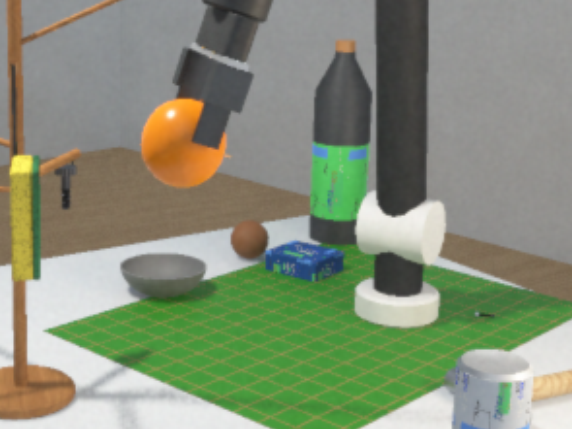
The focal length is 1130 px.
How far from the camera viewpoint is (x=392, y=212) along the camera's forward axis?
1401mm

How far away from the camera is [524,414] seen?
1.00m

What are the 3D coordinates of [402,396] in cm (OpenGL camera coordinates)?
(12.3, -19.3, -122.5)

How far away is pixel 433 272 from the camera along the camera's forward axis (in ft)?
5.40

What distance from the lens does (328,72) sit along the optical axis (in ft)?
5.64

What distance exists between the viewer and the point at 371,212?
1417mm

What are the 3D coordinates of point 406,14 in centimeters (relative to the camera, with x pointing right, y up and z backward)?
(13.8, 23.1, -130.6)

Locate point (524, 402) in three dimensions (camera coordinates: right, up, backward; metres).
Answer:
(0.204, -0.161, -0.994)

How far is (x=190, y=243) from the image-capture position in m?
1.74

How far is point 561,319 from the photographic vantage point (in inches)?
58.24

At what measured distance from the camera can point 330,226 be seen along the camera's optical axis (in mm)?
1754

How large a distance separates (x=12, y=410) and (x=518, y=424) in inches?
19.25

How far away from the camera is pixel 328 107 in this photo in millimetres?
1710
